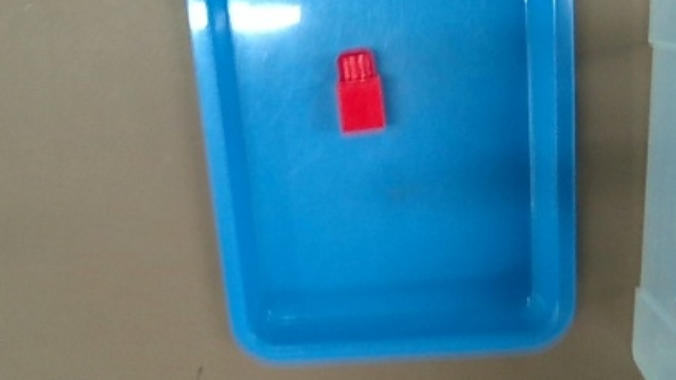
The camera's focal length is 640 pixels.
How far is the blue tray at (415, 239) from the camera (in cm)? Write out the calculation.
Physical size ≈ 26.6 cm
Edge pixels: (205, 144), (572, 116)
Size in pixels = √((572 - 205)² + (144 - 116)²) = 368 px
Distance = focal length × physical size / size in pixels = 640 × 26.6 / 368 = 46.3 cm
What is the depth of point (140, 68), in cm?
48.9
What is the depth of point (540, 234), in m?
0.49
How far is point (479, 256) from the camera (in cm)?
50.8
